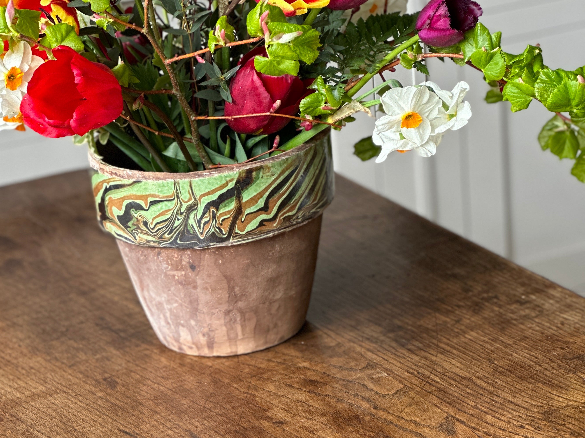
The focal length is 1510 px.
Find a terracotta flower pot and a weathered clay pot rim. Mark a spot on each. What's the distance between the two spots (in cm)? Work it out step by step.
Terracotta flower pot: pixel (220, 246), depth ≈ 115.8 cm
Weathered clay pot rim: pixel (194, 173), depth ≈ 113.0 cm
Offset in the image plane ≈ 5.6 cm
Depth offset = 115.8 − 113.0 = 2.8 cm
Total distance = √(offset in the image plane² + depth offset²) = √(5.6² + 2.8²) = 6.3 cm
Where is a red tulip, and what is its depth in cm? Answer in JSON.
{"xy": [70, 96], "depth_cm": 104.4}
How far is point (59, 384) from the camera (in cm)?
122.2
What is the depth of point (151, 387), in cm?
120.6
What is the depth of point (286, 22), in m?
1.02
